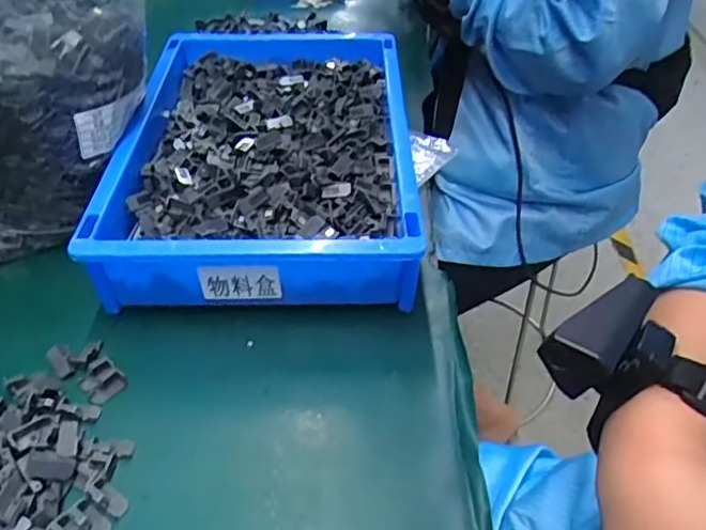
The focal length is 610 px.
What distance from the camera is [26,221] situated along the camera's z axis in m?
0.428

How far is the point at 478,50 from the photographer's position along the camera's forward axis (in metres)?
0.674

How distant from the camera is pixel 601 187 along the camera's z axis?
794 mm

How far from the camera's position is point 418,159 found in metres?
0.538

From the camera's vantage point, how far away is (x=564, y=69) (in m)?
0.593

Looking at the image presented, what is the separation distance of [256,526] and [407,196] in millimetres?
213

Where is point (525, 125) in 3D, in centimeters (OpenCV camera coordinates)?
(20.7, -16.7, 73.6)

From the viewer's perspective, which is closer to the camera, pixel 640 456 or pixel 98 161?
pixel 640 456

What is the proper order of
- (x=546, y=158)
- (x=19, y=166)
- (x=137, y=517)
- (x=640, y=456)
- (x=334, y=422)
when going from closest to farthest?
(x=640, y=456) → (x=137, y=517) → (x=334, y=422) → (x=19, y=166) → (x=546, y=158)

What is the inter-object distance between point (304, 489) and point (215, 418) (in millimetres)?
71

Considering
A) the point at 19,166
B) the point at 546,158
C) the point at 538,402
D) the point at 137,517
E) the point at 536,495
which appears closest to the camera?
the point at 137,517

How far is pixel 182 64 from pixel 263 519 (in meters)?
0.414

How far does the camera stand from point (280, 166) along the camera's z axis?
46.0cm

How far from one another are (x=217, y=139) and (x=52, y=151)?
12.9 centimetres

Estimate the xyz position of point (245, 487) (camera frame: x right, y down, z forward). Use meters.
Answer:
(-0.057, 0.118, 0.326)

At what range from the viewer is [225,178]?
441mm

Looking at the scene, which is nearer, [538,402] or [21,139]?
[21,139]

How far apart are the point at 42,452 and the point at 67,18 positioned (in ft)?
0.936

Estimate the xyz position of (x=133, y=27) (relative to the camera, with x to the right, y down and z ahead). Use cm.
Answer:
(-15.1, -16.4, 42.3)

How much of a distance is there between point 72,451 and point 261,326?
12.9 centimetres

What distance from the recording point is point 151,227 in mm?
413

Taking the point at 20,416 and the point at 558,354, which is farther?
the point at 20,416

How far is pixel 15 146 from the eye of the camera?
0.381 meters
